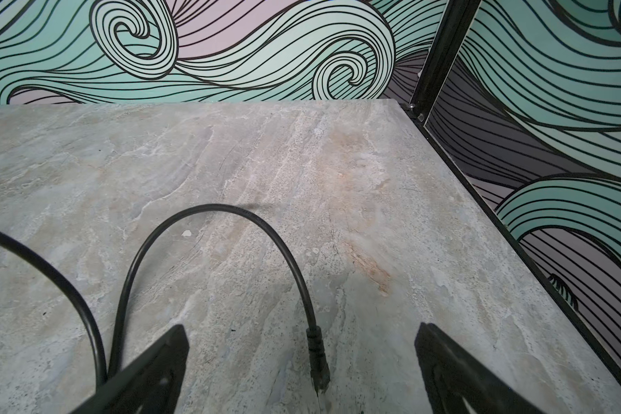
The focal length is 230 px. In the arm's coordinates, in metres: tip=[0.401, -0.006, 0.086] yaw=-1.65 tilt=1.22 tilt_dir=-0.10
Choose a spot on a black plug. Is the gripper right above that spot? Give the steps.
Black plug: pixel (321, 384)
Spot straight below the gripper: (291, 376)
Gap right in the picture ~ 0.018 m
Gap up in the picture ~ -0.007 m
Picture right, in the arm's axes = (cos(yaw), sin(yaw)) = (cos(-1.65), sin(-1.65)) = (-0.079, -0.997)
Picture up, in the arm's axes = (-sin(yaw), cos(yaw)) = (0.997, -0.079)
Move = gap right * picture right + gap up * picture up = 0.018 * (-0.079, -0.997) + (-0.007) * (0.997, -0.079) = (-0.008, -0.017) m
Goal = tip + move = (0.401, -0.006) + (-0.008, -0.017) = (0.393, -0.023) m
Distance to move = sqrt((-0.008)**2 + (-0.017)**2) = 0.019 m
Lined up (within 0.02 m)? 0.019 < 0.02, so yes
